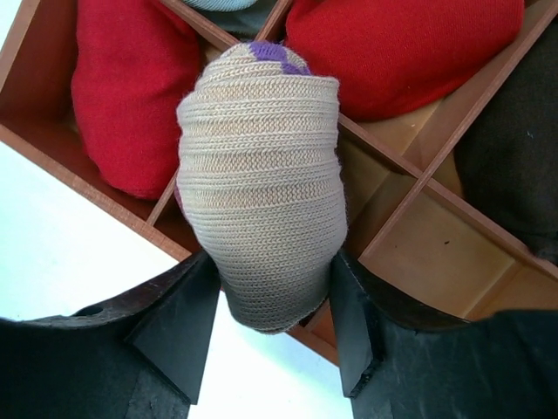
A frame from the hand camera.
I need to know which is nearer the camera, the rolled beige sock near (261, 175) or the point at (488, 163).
rolled beige sock near (261, 175)
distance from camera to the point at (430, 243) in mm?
187
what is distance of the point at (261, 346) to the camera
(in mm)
207
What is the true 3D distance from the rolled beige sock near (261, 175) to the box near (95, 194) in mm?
89
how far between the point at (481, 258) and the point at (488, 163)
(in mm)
61
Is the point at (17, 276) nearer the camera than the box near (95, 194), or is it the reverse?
box near (95, 194)
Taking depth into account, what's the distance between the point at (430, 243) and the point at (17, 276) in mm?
247
